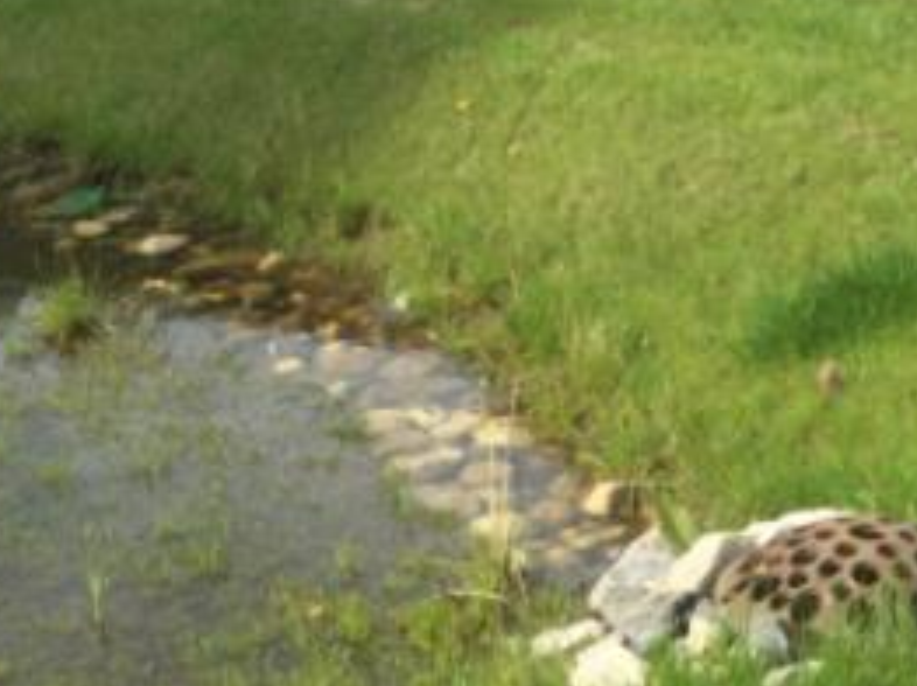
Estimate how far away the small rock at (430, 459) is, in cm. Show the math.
Endpoints: (388, 466), (465, 455)
Actual size ≈ 16.6 cm
Size in pixels = sqrt((465 - 388)^2 + (466 - 455)^2) = 78 px
Focal length ≈ 2360 px
Distance = focal length * actual size / size in pixels = 2360 * 16.6 / 78 = 502.3 cm
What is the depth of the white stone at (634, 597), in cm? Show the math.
Endpoints: (678, 546), (607, 631)
Actual size ≈ 19.5 cm
Size in pixels = sqrt((678 - 607)^2 + (631 - 546)^2) = 111 px
Distance = focal length * actual size / size in pixels = 2360 * 19.5 / 111 = 414.6 cm
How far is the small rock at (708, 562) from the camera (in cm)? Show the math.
Endpoints: (672, 594), (740, 529)
Actual size ≈ 16.2 cm
Size in pixels = sqrt((740 - 672)^2 + (594 - 529)^2) = 94 px
Distance = focal length * actual size / size in pixels = 2360 * 16.2 / 94 = 406.7 cm
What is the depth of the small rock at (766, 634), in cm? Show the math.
Endpoints: (732, 640), (792, 640)
Actual size ≈ 9.5 cm
Size in pixels = 792 - 732 = 60 px
Distance = focal length * actual size / size in pixels = 2360 * 9.5 / 60 = 373.7 cm
